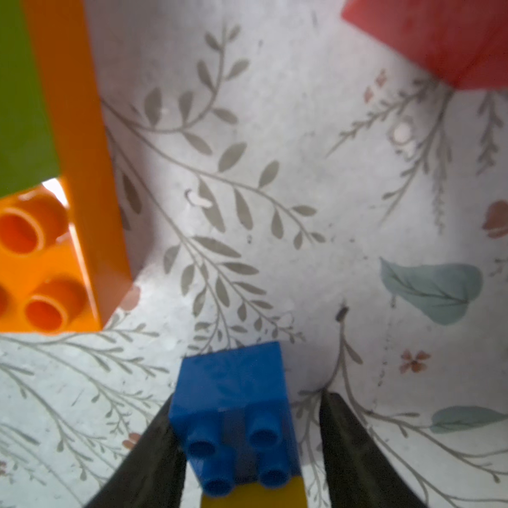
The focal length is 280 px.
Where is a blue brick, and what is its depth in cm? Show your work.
Pixel: (230, 387)
Edge pixels: (174, 432), (291, 412)
Apparent size = √((291 - 174)² + (432 - 412)²) = 119 px
Real size ≈ 3.1 cm
Distance = focal length × real size / apparent size = 280 × 3.1 / 119 = 7.3 cm
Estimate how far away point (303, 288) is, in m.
0.08
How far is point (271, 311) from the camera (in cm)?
8.5
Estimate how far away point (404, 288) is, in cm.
8.4
